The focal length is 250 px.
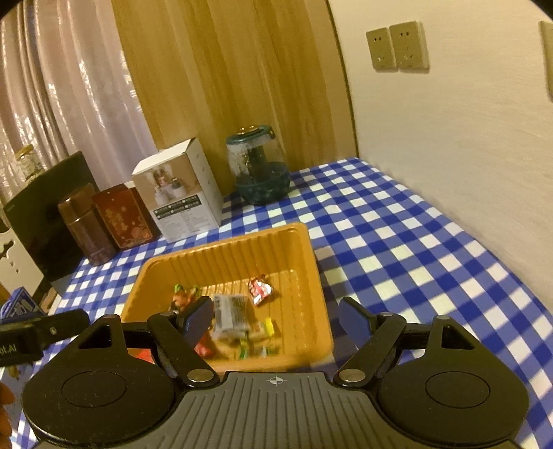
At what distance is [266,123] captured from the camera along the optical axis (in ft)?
1.944

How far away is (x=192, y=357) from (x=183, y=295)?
0.331m

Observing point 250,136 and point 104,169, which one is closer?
point 250,136

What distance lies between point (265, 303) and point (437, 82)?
430 millimetres

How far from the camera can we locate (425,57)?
28.0 centimetres

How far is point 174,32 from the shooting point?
416mm

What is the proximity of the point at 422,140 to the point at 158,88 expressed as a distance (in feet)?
1.894

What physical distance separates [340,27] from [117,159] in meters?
1.377

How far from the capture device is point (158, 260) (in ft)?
1.297

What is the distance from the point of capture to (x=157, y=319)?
85mm

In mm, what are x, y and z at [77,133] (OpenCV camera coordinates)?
(-1203, -639, 1120)

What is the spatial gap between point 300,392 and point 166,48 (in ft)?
2.165

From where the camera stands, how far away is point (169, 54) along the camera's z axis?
44.4 cm

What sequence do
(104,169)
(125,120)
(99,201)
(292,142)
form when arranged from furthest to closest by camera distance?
1. (104,169)
2. (125,120)
3. (292,142)
4. (99,201)

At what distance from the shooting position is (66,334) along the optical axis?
0.406ft

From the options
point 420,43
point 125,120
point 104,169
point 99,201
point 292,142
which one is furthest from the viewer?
point 104,169

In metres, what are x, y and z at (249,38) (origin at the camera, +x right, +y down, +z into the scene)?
(-0.062, -0.464, 0.466)

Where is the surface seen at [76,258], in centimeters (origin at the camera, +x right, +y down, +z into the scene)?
(-72.9, 7.2, 73.2)

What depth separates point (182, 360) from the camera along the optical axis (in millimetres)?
63

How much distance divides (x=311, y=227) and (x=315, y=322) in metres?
0.257

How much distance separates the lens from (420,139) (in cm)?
39.7

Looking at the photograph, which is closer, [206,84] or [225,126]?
[206,84]

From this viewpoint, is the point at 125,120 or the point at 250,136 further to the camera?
the point at 125,120
